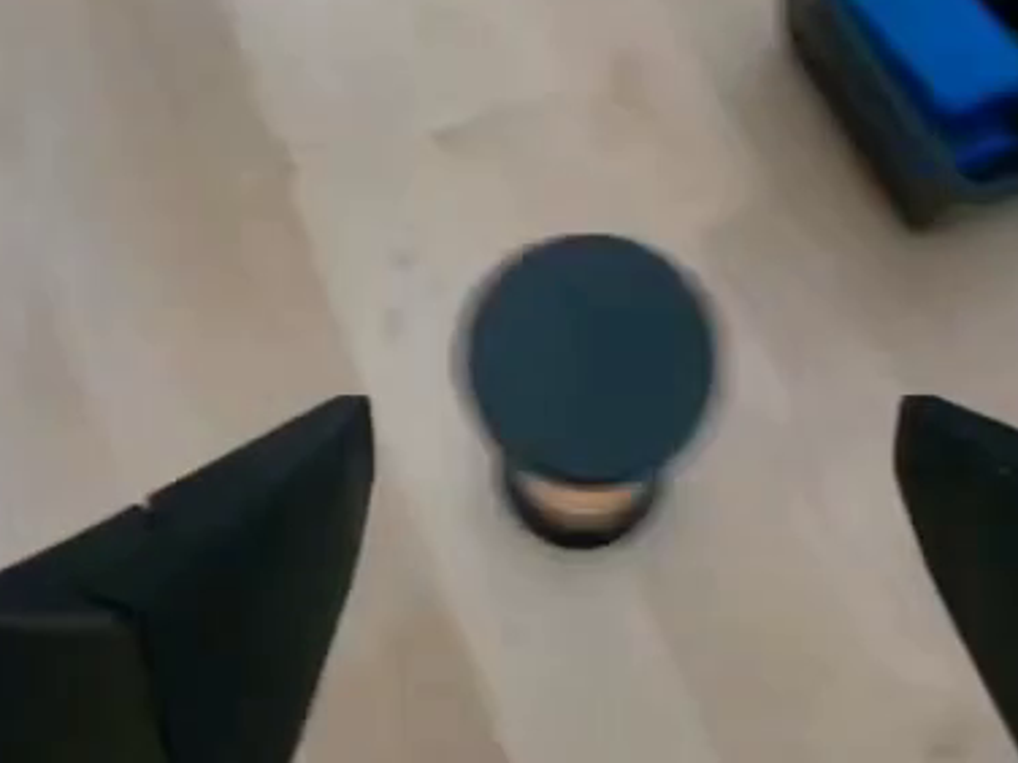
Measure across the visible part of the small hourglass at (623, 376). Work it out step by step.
Actual size: about 4.1 cm
Edges: (484, 424), (717, 344)
Size in the image = sqrt((717 - 484)^2 + (424 - 344)^2) = 246 px
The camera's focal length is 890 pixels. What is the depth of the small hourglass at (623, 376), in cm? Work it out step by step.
Distance from the camera = focal length * actual size / size in the image = 890 * 4.1 / 246 = 14.8 cm
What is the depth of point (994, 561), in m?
0.087
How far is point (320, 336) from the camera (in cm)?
25.3
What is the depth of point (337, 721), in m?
0.216
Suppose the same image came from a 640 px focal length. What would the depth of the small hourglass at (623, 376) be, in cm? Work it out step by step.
Distance from the camera = focal length * actual size / size in the image = 640 * 4.1 / 246 = 10.7 cm
